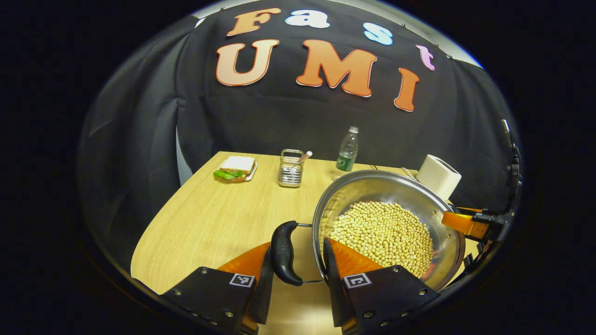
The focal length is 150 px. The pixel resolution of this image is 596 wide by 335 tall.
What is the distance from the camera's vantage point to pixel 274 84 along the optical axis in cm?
55.8

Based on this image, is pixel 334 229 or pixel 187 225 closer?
pixel 334 229

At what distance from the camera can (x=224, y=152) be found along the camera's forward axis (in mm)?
656

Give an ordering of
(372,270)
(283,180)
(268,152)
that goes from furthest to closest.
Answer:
(268,152), (283,180), (372,270)

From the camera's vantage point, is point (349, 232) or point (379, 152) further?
point (379, 152)

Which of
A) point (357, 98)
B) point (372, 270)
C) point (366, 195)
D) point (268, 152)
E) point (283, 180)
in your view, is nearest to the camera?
point (372, 270)

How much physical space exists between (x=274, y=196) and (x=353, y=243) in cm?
29.1

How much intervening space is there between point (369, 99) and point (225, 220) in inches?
28.89

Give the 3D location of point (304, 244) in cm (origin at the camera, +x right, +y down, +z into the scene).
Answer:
(1.4, 16.8, 26.0)

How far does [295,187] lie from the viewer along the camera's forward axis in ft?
1.558

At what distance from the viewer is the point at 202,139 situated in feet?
2.253

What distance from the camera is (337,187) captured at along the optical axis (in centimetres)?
19.3

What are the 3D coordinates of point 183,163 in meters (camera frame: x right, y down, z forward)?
(-0.618, -0.041, 0.640)

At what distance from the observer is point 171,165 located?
543mm

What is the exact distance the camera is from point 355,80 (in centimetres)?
50.5

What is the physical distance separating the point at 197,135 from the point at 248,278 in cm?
82.7

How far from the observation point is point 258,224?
0.319 metres

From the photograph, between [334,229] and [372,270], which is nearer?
[372,270]

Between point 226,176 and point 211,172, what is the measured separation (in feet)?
0.373

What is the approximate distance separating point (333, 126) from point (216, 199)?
0.571 meters

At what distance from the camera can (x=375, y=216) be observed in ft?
0.714

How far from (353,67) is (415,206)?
0.649m

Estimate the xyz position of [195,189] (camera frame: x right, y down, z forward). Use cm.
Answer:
(-31.8, 6.9, 38.4)
